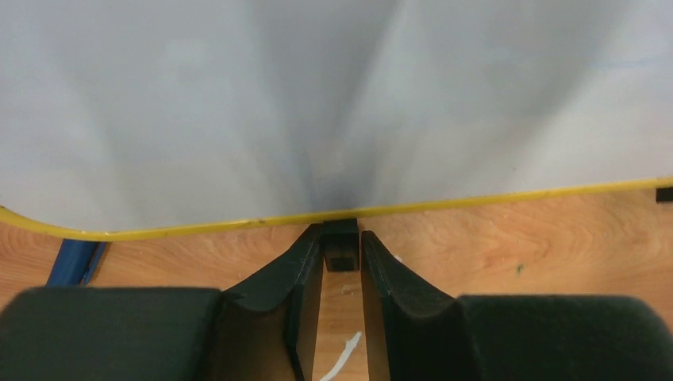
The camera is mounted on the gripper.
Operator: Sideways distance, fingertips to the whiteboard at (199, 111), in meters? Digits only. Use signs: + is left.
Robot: 0.042
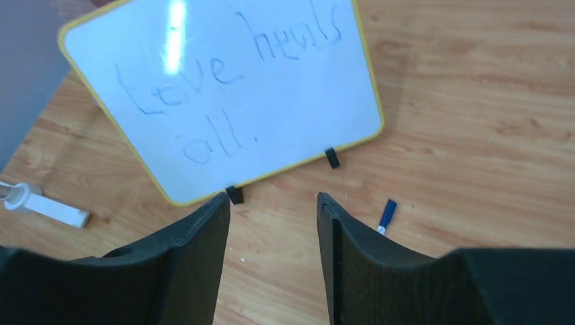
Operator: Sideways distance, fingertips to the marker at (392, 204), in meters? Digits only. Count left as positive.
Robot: -0.152
